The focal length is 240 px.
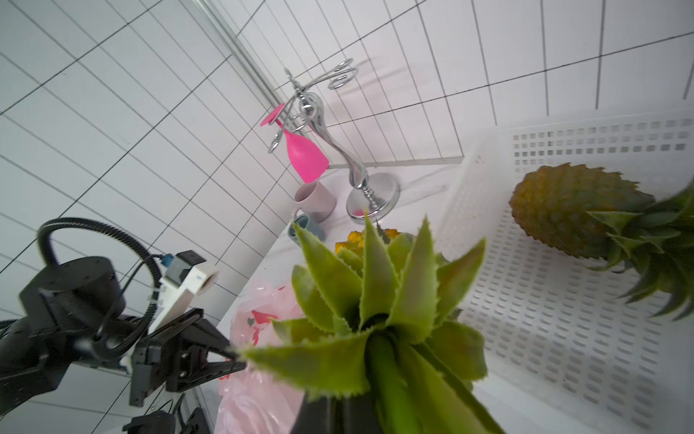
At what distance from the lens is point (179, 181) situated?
25.60 inches

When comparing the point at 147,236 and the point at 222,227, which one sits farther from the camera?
the point at 222,227

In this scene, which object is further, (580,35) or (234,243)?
(234,243)

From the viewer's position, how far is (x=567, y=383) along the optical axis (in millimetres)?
259

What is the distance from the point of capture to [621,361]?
9.55 inches

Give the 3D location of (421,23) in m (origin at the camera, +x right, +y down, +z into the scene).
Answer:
(0.144, -0.304, 0.409)

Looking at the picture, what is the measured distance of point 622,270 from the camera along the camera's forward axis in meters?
0.281

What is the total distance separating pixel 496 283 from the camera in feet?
1.152

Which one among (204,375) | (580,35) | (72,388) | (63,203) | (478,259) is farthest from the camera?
(72,388)

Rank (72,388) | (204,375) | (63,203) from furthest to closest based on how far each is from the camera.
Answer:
(72,388) → (63,203) → (204,375)

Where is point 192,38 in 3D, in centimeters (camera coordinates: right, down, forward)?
(-38.5, -44.2, 64.6)

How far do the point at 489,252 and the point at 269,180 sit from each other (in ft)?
2.195

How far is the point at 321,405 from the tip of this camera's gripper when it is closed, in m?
0.033

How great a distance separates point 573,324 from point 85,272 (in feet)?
1.827

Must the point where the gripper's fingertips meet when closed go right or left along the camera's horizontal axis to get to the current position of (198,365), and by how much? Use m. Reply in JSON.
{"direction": "left", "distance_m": 0.166}

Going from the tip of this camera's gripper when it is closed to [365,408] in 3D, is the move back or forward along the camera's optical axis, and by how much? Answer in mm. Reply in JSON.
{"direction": "back", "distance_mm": 33}

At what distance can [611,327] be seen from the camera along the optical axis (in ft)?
0.851

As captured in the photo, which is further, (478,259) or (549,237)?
(549,237)

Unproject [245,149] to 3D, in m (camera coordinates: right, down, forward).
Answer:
(-0.286, -0.199, 0.764)

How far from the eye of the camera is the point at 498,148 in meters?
0.420

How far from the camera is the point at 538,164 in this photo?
390 millimetres

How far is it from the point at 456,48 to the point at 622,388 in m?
0.457

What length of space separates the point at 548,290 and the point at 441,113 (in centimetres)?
35.8

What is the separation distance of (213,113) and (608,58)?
2.644ft

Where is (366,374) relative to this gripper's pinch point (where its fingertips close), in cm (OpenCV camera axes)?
(0.8, -0.9, -2.6)

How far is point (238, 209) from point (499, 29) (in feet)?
2.370

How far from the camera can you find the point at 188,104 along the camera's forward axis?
65.0 centimetres
